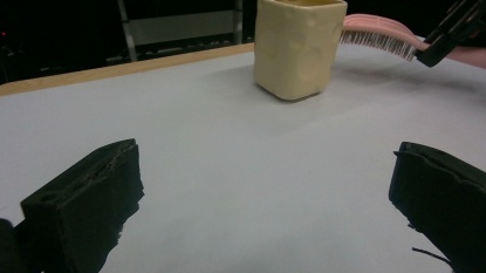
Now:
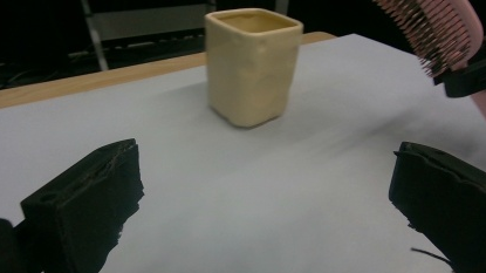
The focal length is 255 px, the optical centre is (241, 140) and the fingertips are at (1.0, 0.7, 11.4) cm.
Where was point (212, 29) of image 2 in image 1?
[265, 8]
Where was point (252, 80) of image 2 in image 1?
[301, 52]
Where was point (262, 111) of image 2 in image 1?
[307, 85]
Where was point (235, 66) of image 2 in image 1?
[286, 39]
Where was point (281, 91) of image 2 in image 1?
[325, 66]
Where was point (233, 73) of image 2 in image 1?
[283, 46]
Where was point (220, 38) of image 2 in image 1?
[273, 14]
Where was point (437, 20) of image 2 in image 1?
out of view
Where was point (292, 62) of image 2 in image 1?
[336, 38]
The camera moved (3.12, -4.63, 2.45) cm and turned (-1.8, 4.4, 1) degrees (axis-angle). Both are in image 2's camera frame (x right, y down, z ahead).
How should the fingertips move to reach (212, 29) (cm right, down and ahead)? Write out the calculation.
In image 1: (265, 8)
Lens distortion: small
Corrected for the turn = (265, 8) rotated by (1.8, -4.4, -1) degrees = (243, -2)
Parallax in x = 243 − 212 = 31 px
Pixels from centre = 243 − 241 = 2 px
Depth = (focal length × move right − pixels from centre × move ahead) ÷ parallax = (255 × 3.12 − 2 × 2.45) ÷ 31 = (795.6 − 4.9) ÷ 31 = 790.7 ÷ 31 = 25.5 cm
Right of the camera = (x − centre x) × depth ÷ focal length = (212 − 241) × 25.5 ÷ 255 = -2.9 cm
Down from the camera = (y − centre y) × depth ÷ focal length = (29 − 140) × 25.5 ÷ 255 = -11.1 cm
Offset = (right, down, depth) − fingertips = (-2.9, -11.1, 25.5) − (1.0, 0.7, 11.4) = (-3.9, -11.8, 14.1) cm
Between the fingers? no
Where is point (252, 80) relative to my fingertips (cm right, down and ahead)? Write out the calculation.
In image 1: (301, 52)
Lens distortion: small
Corrected for the turn = (301, 52) rotated by (1.8, -4.4, -1) degrees = (280, 43)
Parallax in y = 43 − 80 = -37 px
Pixels from centre = 43 − 140 = -97 px
Depth = (focal length × move down − pixels from centre × move ahead) ÷ parallax = (255 × (-4.63) − (-97) × 2.45) ÷ (-37) = (-1180.65 − (-237.65)) ÷ (-37) = -943 ÷ (-37) = 25.5 cm
Right of the camera = (x − centre x) × depth ÷ focal length = (252 − 241) × 25.5 ÷ 255 = 1.1 cm
Down from the camera = (y − centre y) × depth ÷ focal length = (80 − 140) × 25.5 ÷ 255 = -6.0 cm
Offset = (right, down, depth) − fingertips = (1.1, -6.0, 25.5) − (1.0, 0.7, 11.4) = (0.1, -6.7, 14.1) cm
Between the fingers? no
